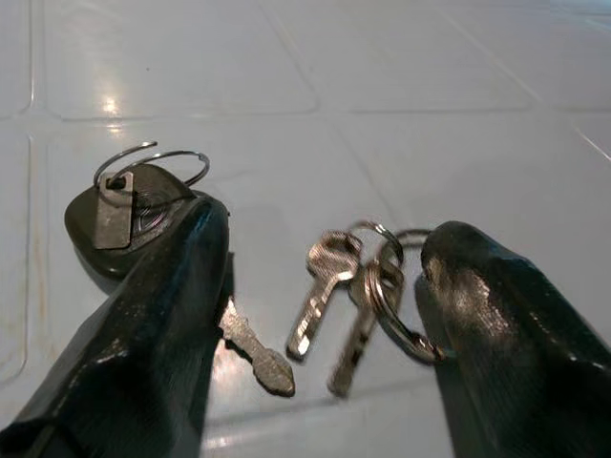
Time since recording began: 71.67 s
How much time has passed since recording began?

71.67 seconds have passed since recording began.

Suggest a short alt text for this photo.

Black gripper fingers over metal keys on white tiles

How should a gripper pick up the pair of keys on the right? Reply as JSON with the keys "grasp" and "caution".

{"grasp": "Close gently on the metal ring or the heads of the keys", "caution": "The keys can swing on the ring, so lift slowly"}

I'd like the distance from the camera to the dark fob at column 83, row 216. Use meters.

0.101 m

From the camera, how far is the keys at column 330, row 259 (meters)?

0.114 m

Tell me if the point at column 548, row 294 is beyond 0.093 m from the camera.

Nope

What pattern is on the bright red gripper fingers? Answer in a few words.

The fingers are black, not red.

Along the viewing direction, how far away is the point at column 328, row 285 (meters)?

0.108 m

